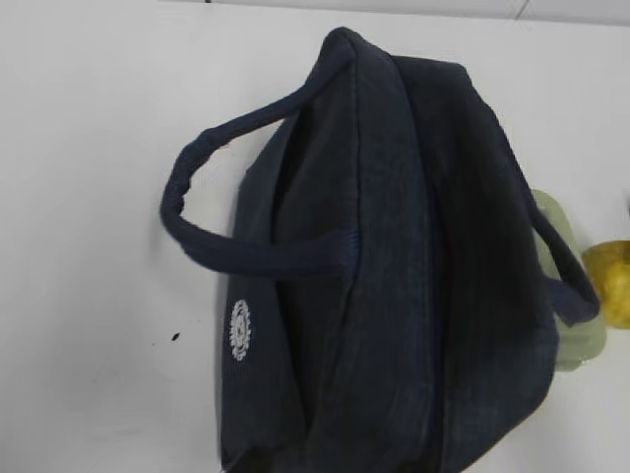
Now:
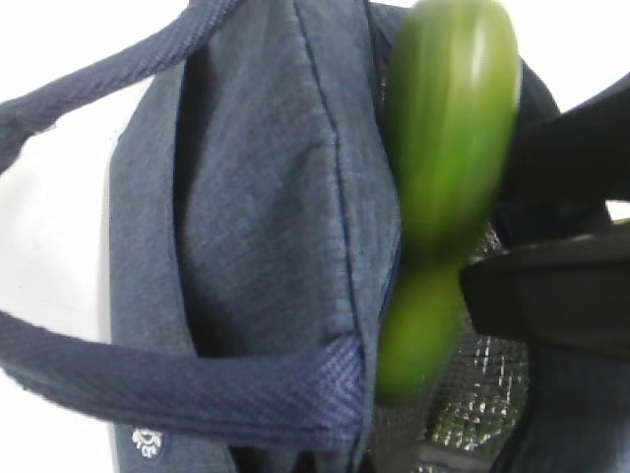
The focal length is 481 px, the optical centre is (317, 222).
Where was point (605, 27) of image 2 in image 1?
out of view
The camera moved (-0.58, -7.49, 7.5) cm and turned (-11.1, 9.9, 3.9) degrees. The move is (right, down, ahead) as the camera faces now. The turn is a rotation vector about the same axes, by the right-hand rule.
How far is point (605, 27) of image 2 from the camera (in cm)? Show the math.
In image 1: out of view, so can't triangulate
Depth ≈ 44.7 cm
